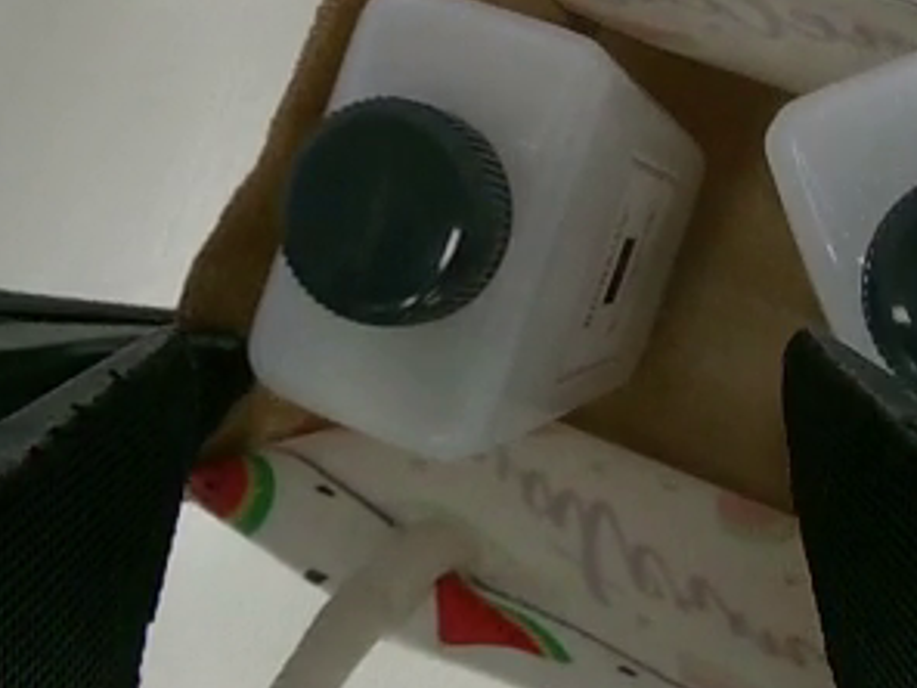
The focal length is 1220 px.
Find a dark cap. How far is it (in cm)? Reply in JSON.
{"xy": [401, 209], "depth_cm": 18.1}
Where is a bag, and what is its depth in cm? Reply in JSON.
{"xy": [633, 590], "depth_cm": 25.3}
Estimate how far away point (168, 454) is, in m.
0.137
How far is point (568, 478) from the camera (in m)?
0.295
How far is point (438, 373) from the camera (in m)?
0.193
